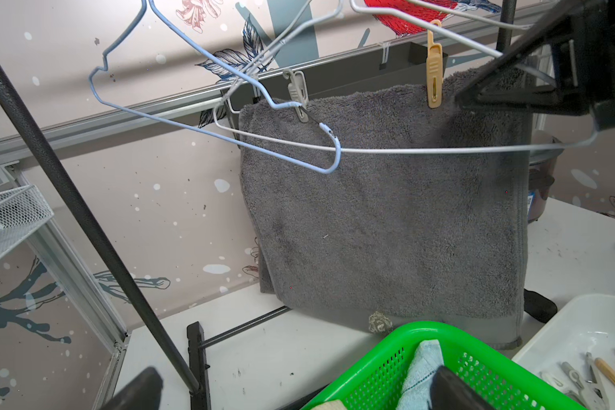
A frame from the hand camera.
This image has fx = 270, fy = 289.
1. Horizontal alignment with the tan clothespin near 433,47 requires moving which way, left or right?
Right
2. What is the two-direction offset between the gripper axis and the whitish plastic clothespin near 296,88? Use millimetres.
Right: 4 mm and up: 78 mm
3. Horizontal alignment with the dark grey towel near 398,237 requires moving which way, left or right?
Right
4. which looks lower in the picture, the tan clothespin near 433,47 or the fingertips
The fingertips
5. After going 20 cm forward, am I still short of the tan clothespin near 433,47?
Yes
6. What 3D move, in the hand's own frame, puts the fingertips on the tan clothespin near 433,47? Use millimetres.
Right: 147 mm, up: 115 mm and forward: 270 mm
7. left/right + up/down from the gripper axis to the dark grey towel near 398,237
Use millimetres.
Right: 155 mm and down: 109 mm
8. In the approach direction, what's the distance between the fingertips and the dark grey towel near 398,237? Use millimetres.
288 mm
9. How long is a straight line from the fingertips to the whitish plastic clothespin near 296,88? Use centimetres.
31.4 cm
